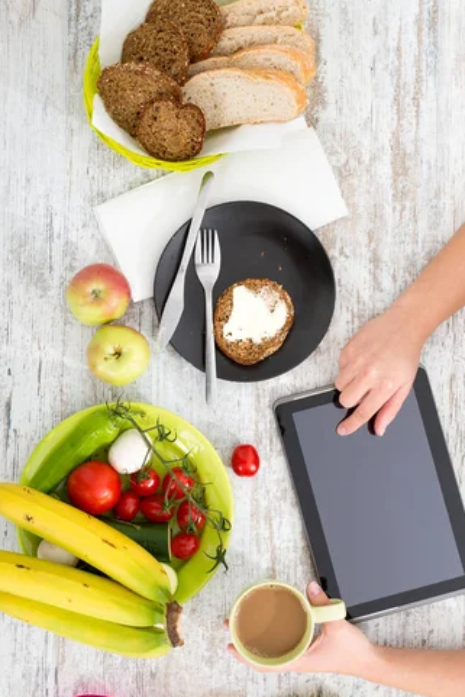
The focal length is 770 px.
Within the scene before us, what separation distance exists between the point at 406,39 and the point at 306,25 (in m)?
0.15

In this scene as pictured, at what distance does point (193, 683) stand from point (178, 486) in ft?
1.01

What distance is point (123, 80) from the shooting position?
1009mm

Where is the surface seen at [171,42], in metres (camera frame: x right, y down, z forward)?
(-0.08, -0.40, 1.02)

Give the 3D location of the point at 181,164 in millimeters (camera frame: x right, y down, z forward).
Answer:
(-67, -243, 1029)

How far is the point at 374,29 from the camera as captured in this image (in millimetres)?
1157

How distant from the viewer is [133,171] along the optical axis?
113 centimetres

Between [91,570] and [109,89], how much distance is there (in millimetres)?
651

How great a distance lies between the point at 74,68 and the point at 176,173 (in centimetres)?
22

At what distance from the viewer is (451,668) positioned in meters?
1.07

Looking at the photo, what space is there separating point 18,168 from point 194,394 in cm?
42

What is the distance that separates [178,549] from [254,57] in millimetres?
671

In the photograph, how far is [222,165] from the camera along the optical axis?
112 cm

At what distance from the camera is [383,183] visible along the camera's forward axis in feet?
3.77

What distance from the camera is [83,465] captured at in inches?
41.7

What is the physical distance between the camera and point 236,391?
1.12 metres

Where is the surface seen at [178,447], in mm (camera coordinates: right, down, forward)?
(-75, 138, 1084)

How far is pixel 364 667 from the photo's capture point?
106 centimetres
